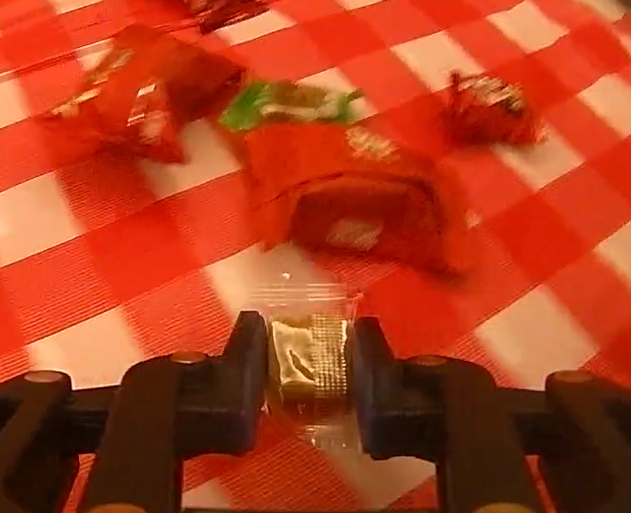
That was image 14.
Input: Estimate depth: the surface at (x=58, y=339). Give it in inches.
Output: 6.8 inches
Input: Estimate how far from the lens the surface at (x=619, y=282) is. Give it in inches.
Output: 7.8 inches
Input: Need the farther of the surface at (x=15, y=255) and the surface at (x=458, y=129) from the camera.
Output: the surface at (x=458, y=129)
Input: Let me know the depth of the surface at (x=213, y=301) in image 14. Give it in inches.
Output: 7.2 inches
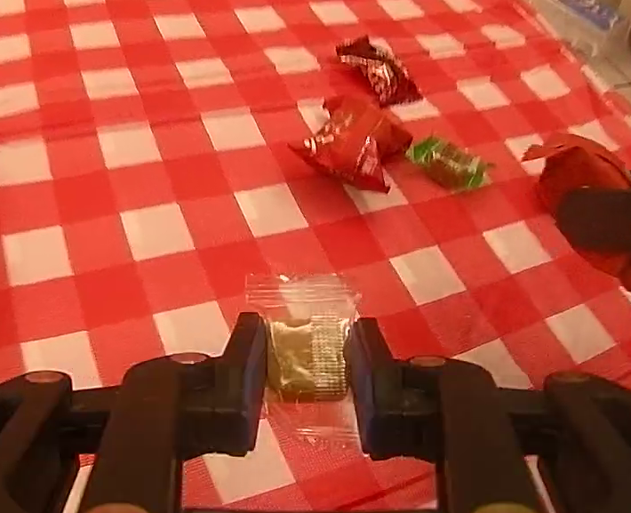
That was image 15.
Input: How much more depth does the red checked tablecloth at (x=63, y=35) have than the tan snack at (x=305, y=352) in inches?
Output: 9.2 inches
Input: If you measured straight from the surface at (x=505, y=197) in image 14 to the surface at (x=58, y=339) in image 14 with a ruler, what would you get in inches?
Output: 5.8 inches
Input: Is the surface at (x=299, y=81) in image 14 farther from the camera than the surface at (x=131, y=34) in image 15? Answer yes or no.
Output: no
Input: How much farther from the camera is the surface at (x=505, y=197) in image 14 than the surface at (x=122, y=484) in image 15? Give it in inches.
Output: 5.7 inches
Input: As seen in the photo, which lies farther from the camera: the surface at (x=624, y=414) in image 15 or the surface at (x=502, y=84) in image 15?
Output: the surface at (x=502, y=84) in image 15
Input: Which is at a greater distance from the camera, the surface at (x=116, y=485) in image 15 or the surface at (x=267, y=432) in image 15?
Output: the surface at (x=267, y=432) in image 15
